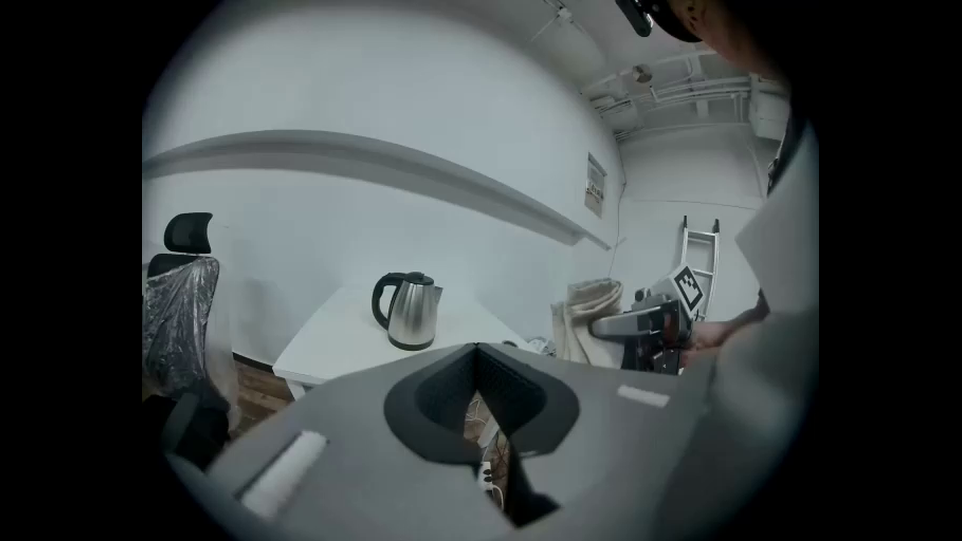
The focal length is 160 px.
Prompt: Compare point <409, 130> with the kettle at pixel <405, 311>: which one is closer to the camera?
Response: In this photo, of point <409, 130> and the kettle at pixel <405, 311>, the one closer to the camera is the kettle at pixel <405, 311>.

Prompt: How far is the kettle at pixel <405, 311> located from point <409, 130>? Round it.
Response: Measured in 3D, the distance from the kettle at pixel <405, 311> to point <409, 130> is 29 in.

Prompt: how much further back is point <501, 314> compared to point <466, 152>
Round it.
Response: Relative to point <466, 152>, point <501, 314> is further back by 20 in.

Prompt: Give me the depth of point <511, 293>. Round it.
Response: Point <511, 293> is at a depth of 45 in.

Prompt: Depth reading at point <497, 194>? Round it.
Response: Point <497, 194> lies at roughly 37 in from the camera.

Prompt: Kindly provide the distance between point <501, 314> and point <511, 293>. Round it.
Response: The distance separating point <501, 314> and point <511, 293> is roughly 7 in.

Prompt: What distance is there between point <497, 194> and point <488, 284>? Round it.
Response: The vector from point <497, 194> to point <488, 284> has a length of 23 in.

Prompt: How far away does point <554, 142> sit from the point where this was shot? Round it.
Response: The camera depth at point <554, 142> is 34 in.

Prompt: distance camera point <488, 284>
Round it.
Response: The depth of point <488, 284> is 41 in.

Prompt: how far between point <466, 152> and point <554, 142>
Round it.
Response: Taking depth into account, point <466, 152> and point <554, 142> are 27 in apart.

